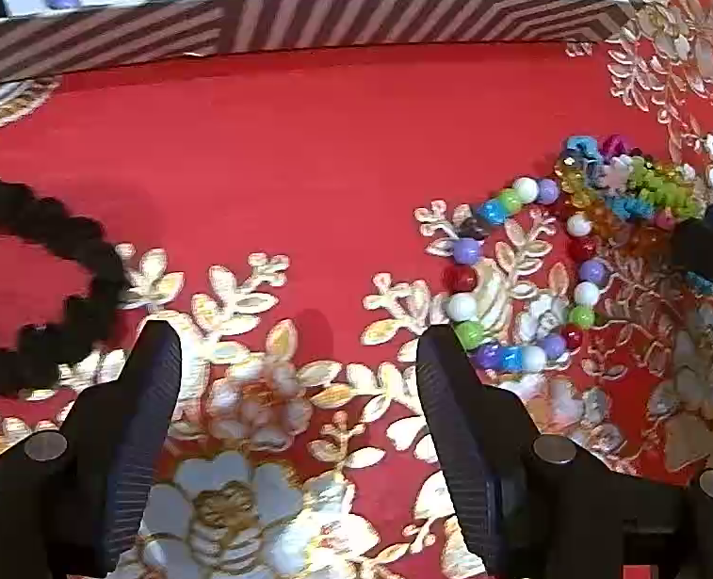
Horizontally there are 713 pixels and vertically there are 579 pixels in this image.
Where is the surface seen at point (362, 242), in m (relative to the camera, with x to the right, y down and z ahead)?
(0.002, -0.015, 0.185)

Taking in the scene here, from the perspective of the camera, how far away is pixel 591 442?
0.653 feet

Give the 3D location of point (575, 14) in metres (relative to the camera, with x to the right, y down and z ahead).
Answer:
(0.090, -0.105, 0.200)

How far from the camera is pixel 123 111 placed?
0.169 metres

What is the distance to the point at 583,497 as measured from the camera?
2.88 inches

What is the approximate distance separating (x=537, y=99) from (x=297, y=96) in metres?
0.100

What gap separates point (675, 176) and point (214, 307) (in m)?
0.200

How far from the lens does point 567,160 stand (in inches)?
8.05

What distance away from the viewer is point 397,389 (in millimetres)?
180

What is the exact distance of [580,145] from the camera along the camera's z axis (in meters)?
0.218

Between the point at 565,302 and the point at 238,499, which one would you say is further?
the point at 565,302

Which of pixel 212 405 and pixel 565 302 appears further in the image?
pixel 565 302

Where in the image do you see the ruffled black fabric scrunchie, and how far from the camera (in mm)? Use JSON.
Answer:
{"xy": [12, 283], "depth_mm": 149}

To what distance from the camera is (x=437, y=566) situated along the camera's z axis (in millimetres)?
174

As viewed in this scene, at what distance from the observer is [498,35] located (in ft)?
0.687

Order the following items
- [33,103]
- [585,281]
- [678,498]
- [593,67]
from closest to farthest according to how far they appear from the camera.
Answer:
[678,498] < [33,103] < [585,281] < [593,67]

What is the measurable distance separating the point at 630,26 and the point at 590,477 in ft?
0.843

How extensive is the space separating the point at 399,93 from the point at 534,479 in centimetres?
15.5
